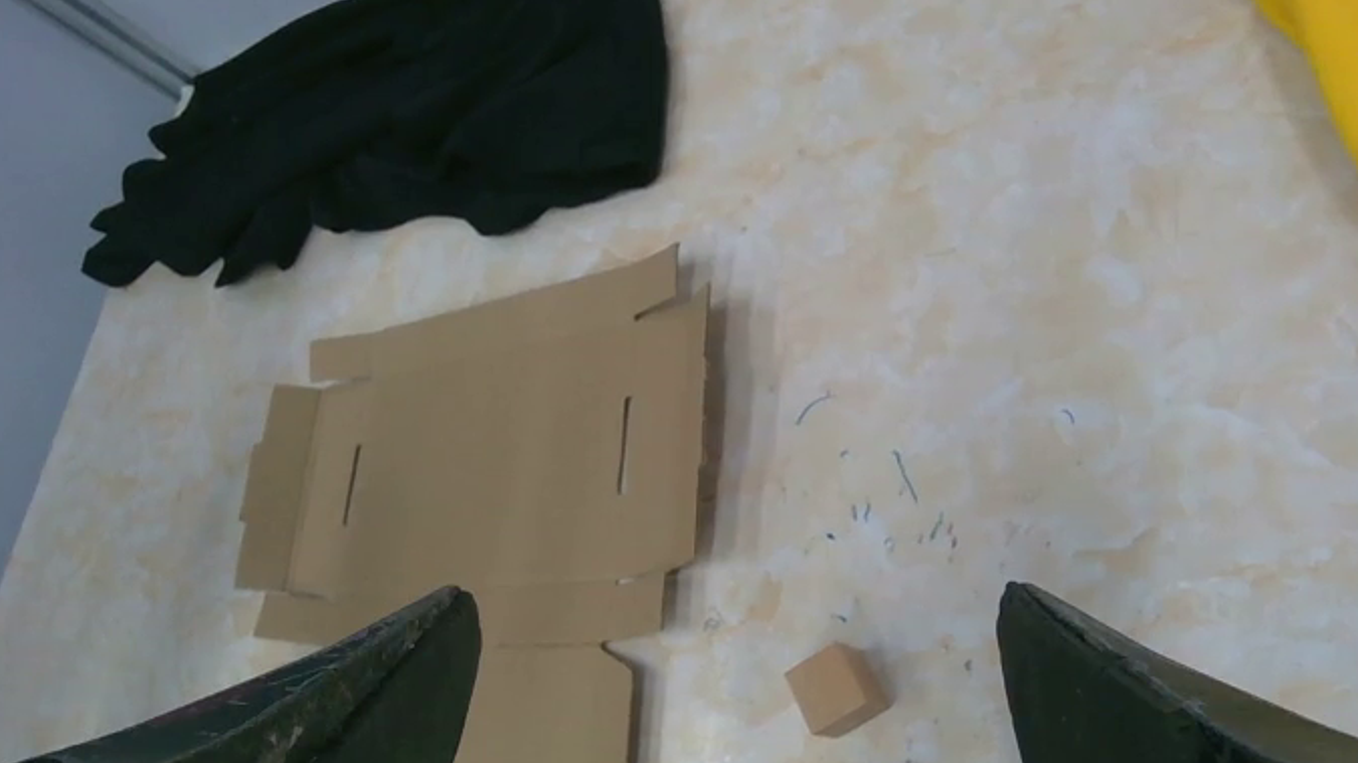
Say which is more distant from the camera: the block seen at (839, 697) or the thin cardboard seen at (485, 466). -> The thin cardboard, it's more distant.
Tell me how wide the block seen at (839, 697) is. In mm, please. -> Just about 28 mm.
